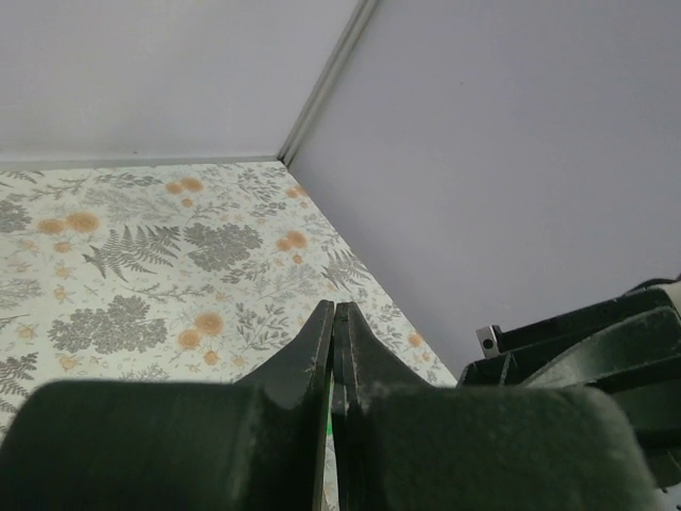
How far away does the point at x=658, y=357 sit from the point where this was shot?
17.9 cm.

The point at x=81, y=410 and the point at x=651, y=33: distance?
74.4 cm.

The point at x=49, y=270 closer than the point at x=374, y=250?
Yes.

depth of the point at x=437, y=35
73.2 cm.

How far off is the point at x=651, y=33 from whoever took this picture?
54.7 cm.

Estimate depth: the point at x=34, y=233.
54.9 cm.

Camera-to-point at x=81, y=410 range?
3.2 cm.

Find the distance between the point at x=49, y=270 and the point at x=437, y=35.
71.7 cm.

